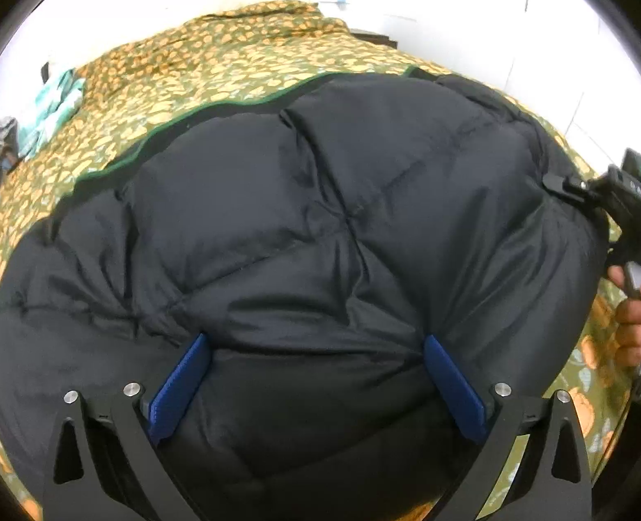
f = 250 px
Input: What depth would a depth sensor at the camera report for pixel 248,389 in centimeters? Reply in plain English.
Output: Pixel 248,389 is at a depth of 8.8 cm.
Input: What depth would a depth sensor at the camera report for pixel 194,419 in centimeters? Reply in plain English.
Output: Pixel 194,419 is at a depth of 7.5 cm.
Input: What depth would a depth sensor at the camera report for pixel 311,320 in centimeters? Reply in plain English.
Output: Pixel 311,320 is at a depth of 10.2 cm.
Input: What depth would a depth sensor at the camera report for pixel 284,340 in centimeters? Reply in plain English.
Output: Pixel 284,340 is at a depth of 9.7 cm.
Input: What depth would a depth sensor at the camera report for pixel 305,60 in centimeters? Reply in plain English.
Output: Pixel 305,60 is at a depth of 46.7 cm.
Input: What depth would a depth sensor at the camera report for pixel 282,469 in centimeters? Reply in plain English.
Output: Pixel 282,469 is at a depth of 7.0 cm.
Input: What is the distance between the camera and pixel 244,427 in centimeters? Reply in plain English.
Output: The depth of pixel 244,427 is 7.7 cm.
